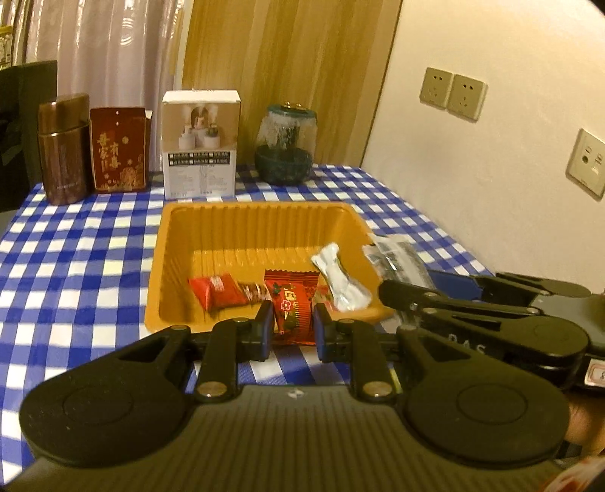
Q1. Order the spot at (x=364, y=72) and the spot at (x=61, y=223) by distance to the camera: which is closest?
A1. spot at (x=61, y=223)

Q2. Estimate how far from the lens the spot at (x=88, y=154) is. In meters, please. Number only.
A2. 0.400

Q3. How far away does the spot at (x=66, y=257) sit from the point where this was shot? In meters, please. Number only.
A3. 0.298

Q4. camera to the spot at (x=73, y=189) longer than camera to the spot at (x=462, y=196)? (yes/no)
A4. No

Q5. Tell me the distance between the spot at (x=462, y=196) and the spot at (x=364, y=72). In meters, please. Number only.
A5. 0.392

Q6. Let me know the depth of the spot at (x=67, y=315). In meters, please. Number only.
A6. 0.233

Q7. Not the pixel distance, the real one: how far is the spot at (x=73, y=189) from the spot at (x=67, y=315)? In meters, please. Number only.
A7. 0.278

